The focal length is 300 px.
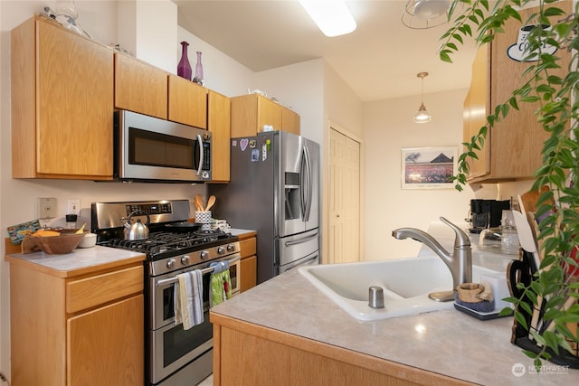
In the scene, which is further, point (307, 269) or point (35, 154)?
point (35, 154)

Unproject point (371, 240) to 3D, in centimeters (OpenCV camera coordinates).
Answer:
(135, 79, 490)

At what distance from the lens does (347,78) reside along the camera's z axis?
154 inches

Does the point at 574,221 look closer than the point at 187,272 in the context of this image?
Yes

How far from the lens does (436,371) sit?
567 mm

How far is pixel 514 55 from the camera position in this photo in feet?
4.30

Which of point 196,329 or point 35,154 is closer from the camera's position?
point 35,154

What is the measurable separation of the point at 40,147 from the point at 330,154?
112 inches

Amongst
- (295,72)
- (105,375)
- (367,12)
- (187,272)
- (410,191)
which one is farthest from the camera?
(410,191)

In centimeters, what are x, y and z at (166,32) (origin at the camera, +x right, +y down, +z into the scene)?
(-96, -124, 231)

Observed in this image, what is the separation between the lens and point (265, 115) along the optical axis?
9.17 ft

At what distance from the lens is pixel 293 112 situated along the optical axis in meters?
3.26

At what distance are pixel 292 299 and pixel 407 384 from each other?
40 cm

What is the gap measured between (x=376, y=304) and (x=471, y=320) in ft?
0.79

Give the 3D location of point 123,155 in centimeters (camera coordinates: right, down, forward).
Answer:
(-102, -23, 184)

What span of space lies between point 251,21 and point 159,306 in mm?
2361

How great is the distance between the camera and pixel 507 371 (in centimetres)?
57

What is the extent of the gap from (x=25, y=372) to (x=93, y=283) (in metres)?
0.70

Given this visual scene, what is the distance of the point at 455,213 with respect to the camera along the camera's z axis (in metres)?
4.36

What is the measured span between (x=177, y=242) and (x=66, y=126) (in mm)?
888

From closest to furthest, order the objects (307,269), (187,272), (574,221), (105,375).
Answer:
(574,221)
(307,269)
(105,375)
(187,272)

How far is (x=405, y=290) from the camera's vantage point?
1326mm

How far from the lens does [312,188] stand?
3.00 metres
